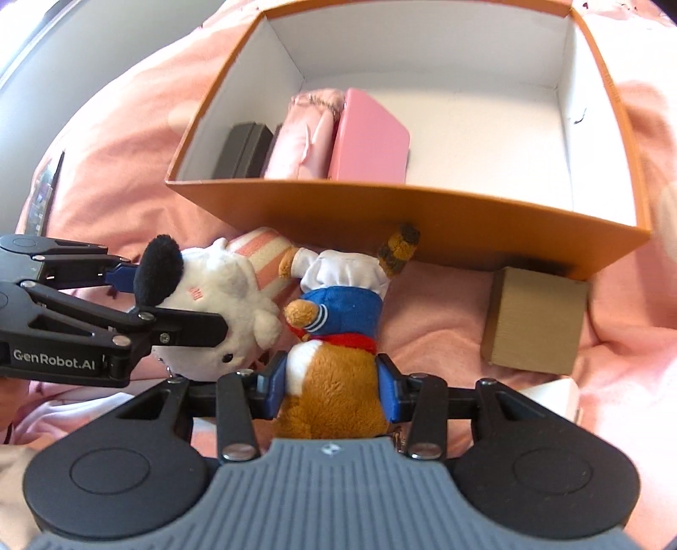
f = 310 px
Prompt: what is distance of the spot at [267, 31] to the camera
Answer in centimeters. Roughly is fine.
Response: 24 cm

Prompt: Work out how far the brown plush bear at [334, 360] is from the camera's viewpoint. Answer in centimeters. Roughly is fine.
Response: 12 cm

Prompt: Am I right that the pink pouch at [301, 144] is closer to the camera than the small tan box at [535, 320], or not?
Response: no

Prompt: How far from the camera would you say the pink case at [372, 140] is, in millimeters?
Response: 213 mm

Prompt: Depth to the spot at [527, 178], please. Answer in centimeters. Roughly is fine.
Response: 22 cm

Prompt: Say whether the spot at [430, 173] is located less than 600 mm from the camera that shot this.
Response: yes

